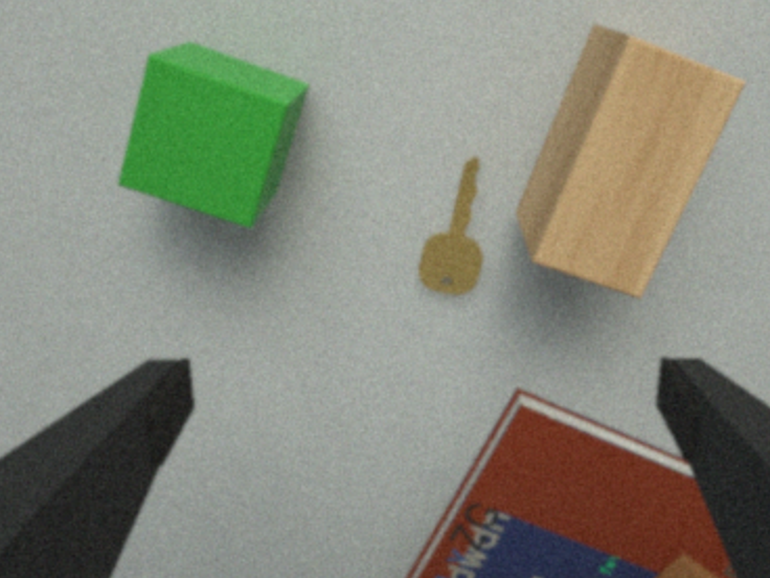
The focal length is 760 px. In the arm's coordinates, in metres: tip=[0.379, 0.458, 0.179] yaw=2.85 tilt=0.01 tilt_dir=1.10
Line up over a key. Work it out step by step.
Key: pixel (455, 246)
Where the gripper would land: (429, 230)
Gap right in the picture ≈ 0.009 m
Gap up in the picture ≈ -0.005 m
Picture right, in the arm's axes = (cos(yaw), sin(yaw)) = (cos(2.85), sin(2.85)) = (-0.958, 0.287)
Picture up, in the arm's axes = (-sin(yaw), cos(yaw)) = (-0.287, -0.958)
Move = gap right × picture right + gap up × picture up = 0.009 × (-0.958, 0.287) + (-0.005) × (-0.287, -0.958) = (-0.007, 0.007) m
Target = tip + move = (0.379, 0.458) + (-0.007, 0.007) = (0.372, 0.465) m
Distance to move = √((-0.007)² + 0.007²) = 0.010 m
Lined up already (within 0.02 m)? 0.010 < 0.02, so yes
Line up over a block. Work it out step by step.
Block: pixel (622, 160)
Where the gripper would land: (429, 230)
Gap right in the picture ≈ 0.052 m
Gap up in the picture ≈ 0.036 m
Picture right, in the arm's axes = (cos(yaw), sin(yaw)) = (cos(2.85), sin(2.85)) = (-0.958, 0.287)
Picture up, in the arm's axes = (-sin(yaw), cos(yaw)) = (-0.287, -0.958)
Move = gap right × picture right + gap up × picture up = 0.052 × (-0.958, 0.287) + 0.036 × (-0.287, -0.958) = (-0.060, -0.020) m
Target = tip + move = (0.379, 0.458) + (-0.060, -0.020) = (0.319, 0.438) m
Distance to move = √((-0.060)² + (-0.020)²) = 0.063 m
Lined up already (within 0.02 m)? 0.063 ≥ 0.02, so no
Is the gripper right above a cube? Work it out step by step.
Cube: pixel (212, 132)
Where the gripper would land: (429, 230)
Gap right in the picture ≈ -0.059 m
Gap up in the picture ≈ 0.041 m
Picture right, in the arm's axes = (cos(yaw), sin(yaw)) = (cos(2.85), sin(2.85)) = (-0.958, 0.287)
Picture up, in the arm's axes = (-sin(yaw), cos(yaw)) = (-0.287, -0.958)
Move = gap right × picture right + gap up × picture up = -0.059 × (-0.958, 0.287) + 0.041 × (-0.287, -0.958) = (0.045, -0.056) m
Target = tip + move = (0.379, 0.458) + (0.045, -0.056) = (0.424, 0.402) m
Distance to move = √(0.045² + (-0.056)²) = 0.072 m
Lined up (within 0.02 m)? 0.072 ≥ 0.02, so no
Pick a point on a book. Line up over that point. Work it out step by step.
Book: pixel (549, 549)
Where the gripper would land: (429, 230)
Gap right in the picture ≈ 0.046 m
Gap up in the picture ≈ -0.124 m
Picture right, in the arm's axes = (cos(yaw), sin(yaw)) = (cos(2.85), sin(2.85)) = (-0.958, 0.287)
Picture up, in the arm's axes = (-sin(yaw), cos(yaw)) = (-0.287, -0.958)
Move = gap right × picture right + gap up × picture up = 0.046 × (-0.958, 0.287) + (-0.124) × (-0.287, -0.958) = (-0.008, 0.132) m
Target = tip + move = (0.379, 0.458) + (-0.008, 0.132) = (0.371, 0.590) m
Distance to move = √((-0.008)² + 0.132²) = 0.132 m
Lined up already (within 0.02 m)? 0.132 ≥ 0.02, so no
